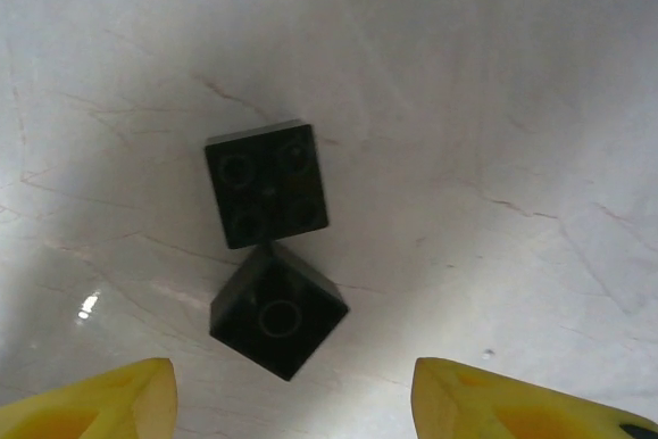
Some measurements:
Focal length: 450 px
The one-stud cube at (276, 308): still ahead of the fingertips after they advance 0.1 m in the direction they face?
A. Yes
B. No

B.

